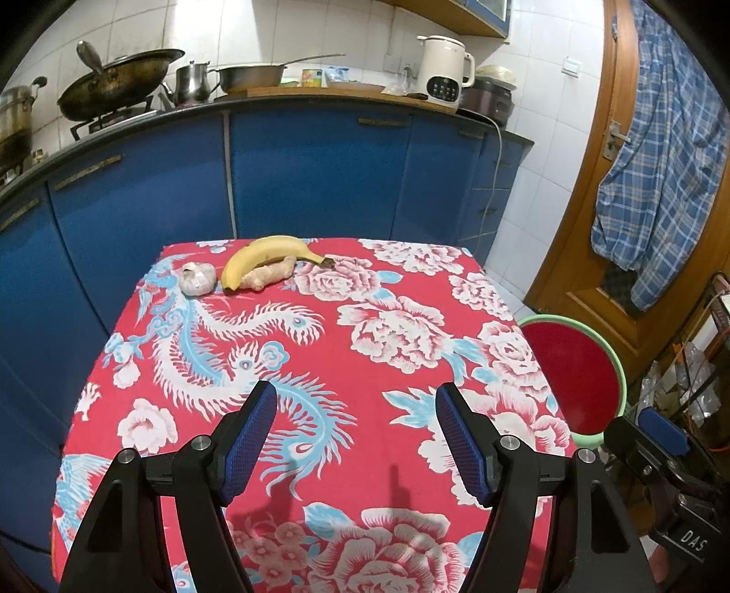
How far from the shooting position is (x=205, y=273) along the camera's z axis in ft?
1.071

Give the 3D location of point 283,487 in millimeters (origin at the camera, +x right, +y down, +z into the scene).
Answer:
(-59, 139, 186)

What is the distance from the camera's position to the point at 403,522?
0.173m

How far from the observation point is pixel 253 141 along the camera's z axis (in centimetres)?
45.2

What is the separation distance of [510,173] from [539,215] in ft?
0.799

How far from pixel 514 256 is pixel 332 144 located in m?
1.138

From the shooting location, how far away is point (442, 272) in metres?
0.432

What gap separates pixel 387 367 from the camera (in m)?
0.287

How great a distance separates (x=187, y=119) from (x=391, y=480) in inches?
23.74

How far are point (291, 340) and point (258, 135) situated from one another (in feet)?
1.390

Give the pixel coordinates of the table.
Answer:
(388, 319)

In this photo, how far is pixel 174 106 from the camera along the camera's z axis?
53.5 cm

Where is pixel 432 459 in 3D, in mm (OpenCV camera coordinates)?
(64, 128, 215)

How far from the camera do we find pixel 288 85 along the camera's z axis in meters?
0.671

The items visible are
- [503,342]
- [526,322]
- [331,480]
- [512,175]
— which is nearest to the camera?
[331,480]

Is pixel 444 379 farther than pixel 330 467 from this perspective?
Yes

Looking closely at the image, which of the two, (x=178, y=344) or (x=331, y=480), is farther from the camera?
(x=178, y=344)

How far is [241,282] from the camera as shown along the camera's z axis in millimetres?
338
